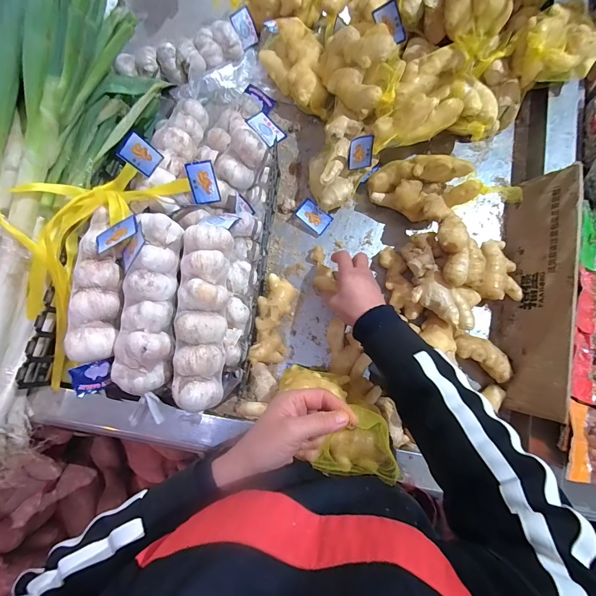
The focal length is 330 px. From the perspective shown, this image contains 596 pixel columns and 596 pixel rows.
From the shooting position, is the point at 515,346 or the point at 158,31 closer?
the point at 515,346

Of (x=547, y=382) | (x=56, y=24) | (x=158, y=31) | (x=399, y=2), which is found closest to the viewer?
(x=56, y=24)

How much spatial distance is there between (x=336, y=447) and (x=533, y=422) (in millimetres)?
290

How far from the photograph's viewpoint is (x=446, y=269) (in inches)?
19.09

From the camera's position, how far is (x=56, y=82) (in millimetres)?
404

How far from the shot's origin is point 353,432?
426mm

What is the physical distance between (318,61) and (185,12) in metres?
0.315

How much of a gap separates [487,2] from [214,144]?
0.461 metres

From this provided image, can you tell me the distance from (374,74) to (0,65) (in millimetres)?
501

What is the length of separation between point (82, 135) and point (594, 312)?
0.784 m

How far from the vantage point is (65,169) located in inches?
18.49

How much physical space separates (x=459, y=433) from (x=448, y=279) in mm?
243

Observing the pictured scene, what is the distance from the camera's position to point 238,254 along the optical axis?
0.475 metres

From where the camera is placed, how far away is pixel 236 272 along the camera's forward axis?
0.465 meters

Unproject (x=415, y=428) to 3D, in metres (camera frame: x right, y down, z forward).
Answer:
(0.129, 0.144, 0.358)

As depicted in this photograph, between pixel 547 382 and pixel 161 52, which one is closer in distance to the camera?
pixel 547 382

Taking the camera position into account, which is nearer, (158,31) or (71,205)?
(71,205)

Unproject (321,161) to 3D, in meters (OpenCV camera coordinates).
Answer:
(0.039, -0.230, 0.550)

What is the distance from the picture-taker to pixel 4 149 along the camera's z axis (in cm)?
42.6

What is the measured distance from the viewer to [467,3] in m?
0.484

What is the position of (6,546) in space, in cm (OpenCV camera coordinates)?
(-63.7, 54.2, 71.3)

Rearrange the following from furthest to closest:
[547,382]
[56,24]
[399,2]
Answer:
[399,2]
[547,382]
[56,24]

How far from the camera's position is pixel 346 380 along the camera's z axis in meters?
0.490
